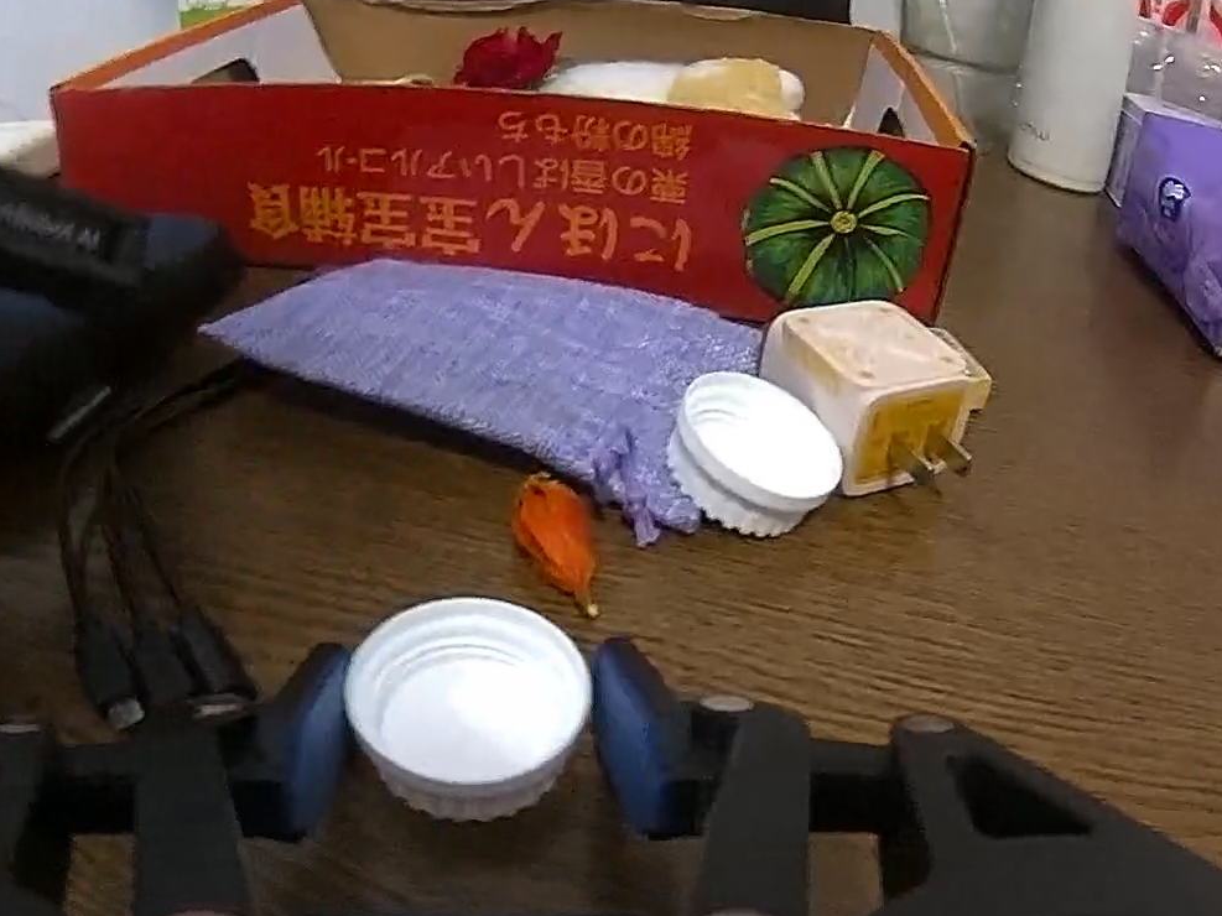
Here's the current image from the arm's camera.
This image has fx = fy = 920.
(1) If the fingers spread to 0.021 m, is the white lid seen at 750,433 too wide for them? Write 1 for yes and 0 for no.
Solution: 1
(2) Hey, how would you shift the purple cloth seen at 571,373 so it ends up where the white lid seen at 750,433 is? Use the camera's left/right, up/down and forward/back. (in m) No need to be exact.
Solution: 0.04 m right, 0.02 m down, 0.03 m back
